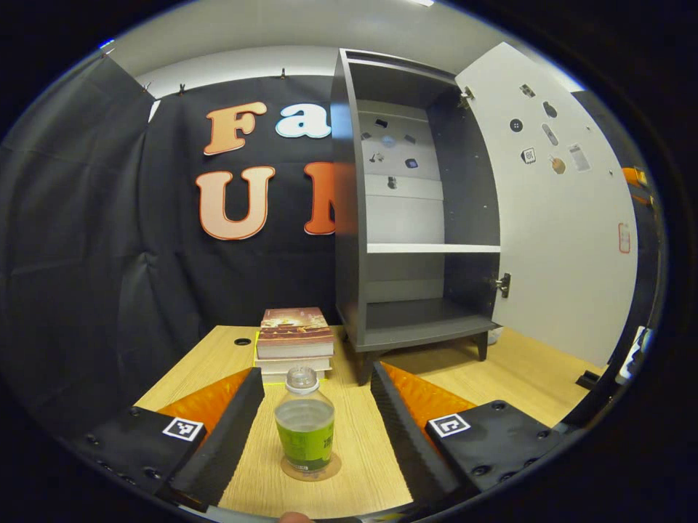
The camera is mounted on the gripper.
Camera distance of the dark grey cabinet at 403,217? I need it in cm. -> 70.0 centimeters
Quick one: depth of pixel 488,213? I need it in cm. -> 51.5 centimeters
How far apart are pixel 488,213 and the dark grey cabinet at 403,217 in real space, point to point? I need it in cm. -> 27.1 centimeters
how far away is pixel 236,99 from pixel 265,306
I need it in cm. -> 108.9 centimeters
